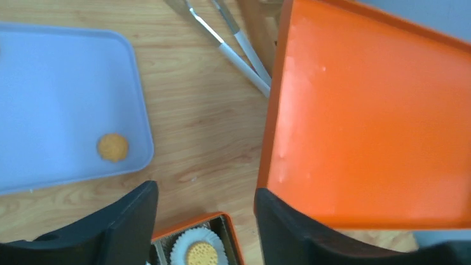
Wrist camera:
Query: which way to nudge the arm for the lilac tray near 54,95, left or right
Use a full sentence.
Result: From the hand's current position, the lilac tray near 54,95 is to the left.
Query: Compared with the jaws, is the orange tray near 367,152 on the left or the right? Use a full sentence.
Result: Compared with the jaws, the orange tray near 367,152 is off to the right.
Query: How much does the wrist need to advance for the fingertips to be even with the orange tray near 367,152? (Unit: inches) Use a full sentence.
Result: Projected onto the approach axis, the distance from the fingertips to the orange tray near 367,152 comes to 4.0 in.
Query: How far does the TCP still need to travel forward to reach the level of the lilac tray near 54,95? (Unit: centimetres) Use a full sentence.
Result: Along where the gripper points, the separation between its tips and the lilac tray near 54,95 is 21.4 cm.
